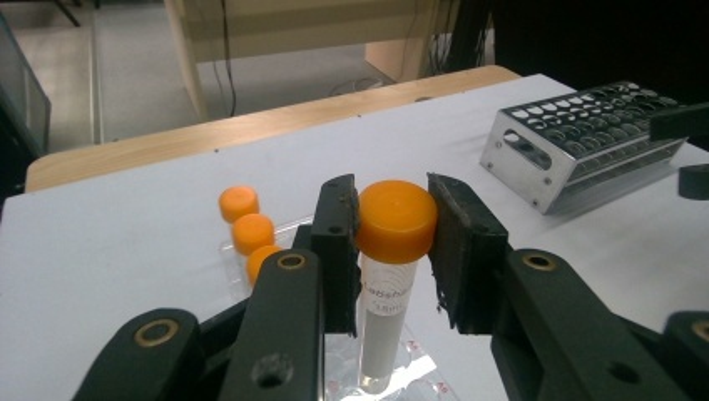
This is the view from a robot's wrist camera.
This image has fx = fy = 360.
If I drew a straight line from the point at (437, 189) to the orange-capped tube at (388, 276), how long would it be? 0.028 meters
please estimate depth for the point at (253, 97) 1.965 meters
I'd like to know the distance between the point at (87, 274) and the point at (253, 97). 1.812 meters
Report the point-to-point distance between the point at (527, 194) and the point at (591, 184). 0.070 meters
Please report how much more distance separates the camera from the point at (591, 184) than from the point at (437, 189). 0.292 meters
Quick one: depth of the orange-capped tube at (388, 276)? 0.100 meters
